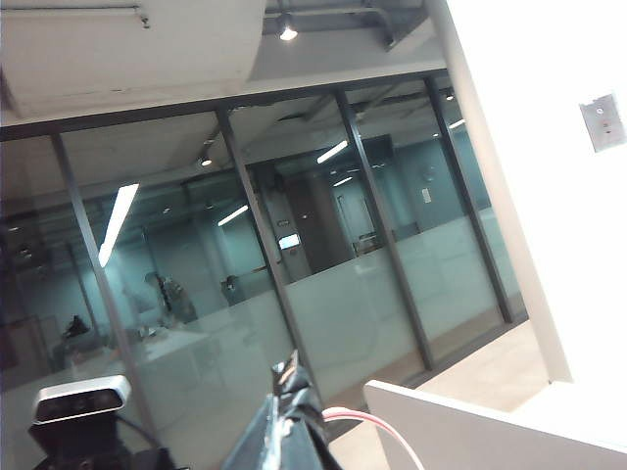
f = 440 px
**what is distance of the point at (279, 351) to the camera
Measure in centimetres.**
325.5 cm

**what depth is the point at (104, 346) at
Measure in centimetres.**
280.8 cm

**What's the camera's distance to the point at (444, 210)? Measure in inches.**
167.7 in

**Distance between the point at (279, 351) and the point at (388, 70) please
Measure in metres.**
2.611 m

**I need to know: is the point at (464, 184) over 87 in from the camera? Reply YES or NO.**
YES

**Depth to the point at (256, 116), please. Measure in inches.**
141.4 in

